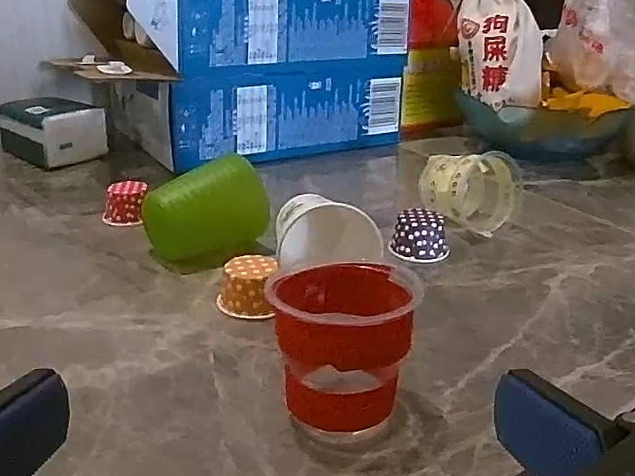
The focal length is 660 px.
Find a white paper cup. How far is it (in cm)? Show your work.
Pixel: (329, 229)
Edges: (276, 236), (376, 225)
Size in the image = sqrt((376 - 276)^2 + (236 - 225)^2) = 101 px
Actual size: about 6.5 cm
Distance = focal length * actual size / size in the image = 660 * 6.5 / 101 = 42.5 cm
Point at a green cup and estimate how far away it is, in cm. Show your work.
Pixel: (205, 206)
Edges: (147, 238), (267, 194)
Size in the image = sqrt((267 - 147)^2 + (238 - 194)^2) = 128 px
Actual size: about 9.6 cm
Distance = focal length * actual size / size in the image = 660 * 9.6 / 128 = 49.5 cm
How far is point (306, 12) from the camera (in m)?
0.705
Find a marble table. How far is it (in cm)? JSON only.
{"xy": [591, 305], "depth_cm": 43.3}
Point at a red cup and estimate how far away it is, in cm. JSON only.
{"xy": [340, 349], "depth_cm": 28.8}
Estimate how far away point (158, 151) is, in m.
0.732
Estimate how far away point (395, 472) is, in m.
0.290
